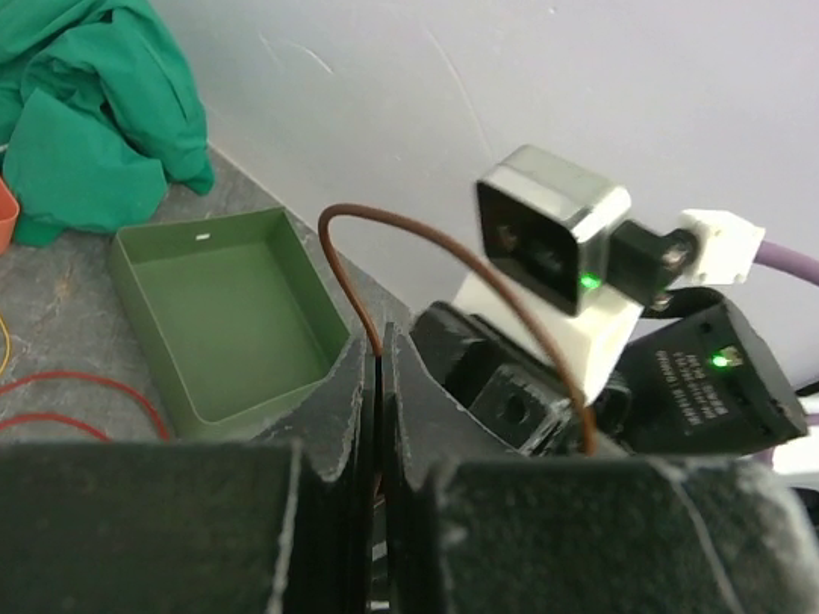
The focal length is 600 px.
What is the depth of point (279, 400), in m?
0.53
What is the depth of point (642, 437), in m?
0.23
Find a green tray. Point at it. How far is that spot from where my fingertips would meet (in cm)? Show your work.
Where the fingertips would meet: pixel (380, 339), depth ~ 14.9 cm
Green tray: pixel (235, 319), depth ~ 61.5 cm
Forward = object depth - fingertip depth = 61.5 - 14.9 = 46.6 cm
Right of the fingertips ~ -15.5 cm
Down from the fingertips ~ 3.8 cm
Straight-line distance = sqrt(forward**2 + right**2 + down**2) = sqrt(46.6**2 + (-15.5)**2 + 3.8**2) = 49.3 cm
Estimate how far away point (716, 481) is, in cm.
3.2
